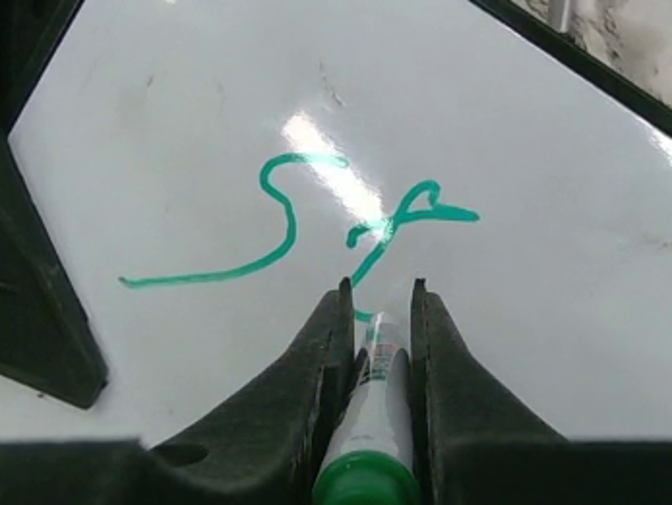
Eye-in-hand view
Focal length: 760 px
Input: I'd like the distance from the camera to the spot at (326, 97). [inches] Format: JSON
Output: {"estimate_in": 8}
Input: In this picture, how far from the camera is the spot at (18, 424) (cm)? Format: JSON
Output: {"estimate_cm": 23}
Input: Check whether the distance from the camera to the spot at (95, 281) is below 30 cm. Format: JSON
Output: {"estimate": true}
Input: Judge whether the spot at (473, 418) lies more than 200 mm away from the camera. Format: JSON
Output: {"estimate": false}
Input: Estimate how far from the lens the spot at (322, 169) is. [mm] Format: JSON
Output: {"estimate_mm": 199}
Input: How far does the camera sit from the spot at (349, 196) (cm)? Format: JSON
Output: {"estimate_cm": 20}
